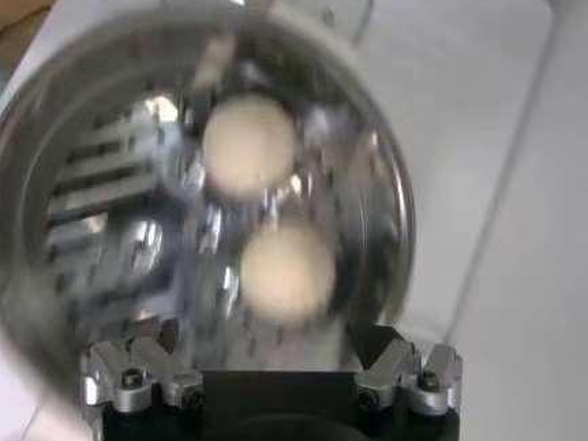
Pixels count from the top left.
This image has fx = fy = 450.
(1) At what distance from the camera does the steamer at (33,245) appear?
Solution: 0.315 meters
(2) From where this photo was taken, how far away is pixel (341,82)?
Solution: 0.339 meters
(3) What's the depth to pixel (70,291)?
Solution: 0.325 meters
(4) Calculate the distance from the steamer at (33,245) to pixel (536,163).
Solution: 0.578 meters
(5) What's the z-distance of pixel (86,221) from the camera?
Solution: 0.336 meters
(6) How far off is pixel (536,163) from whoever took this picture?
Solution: 0.595 meters
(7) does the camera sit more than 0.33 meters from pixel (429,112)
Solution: yep
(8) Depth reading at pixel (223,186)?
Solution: 0.358 meters
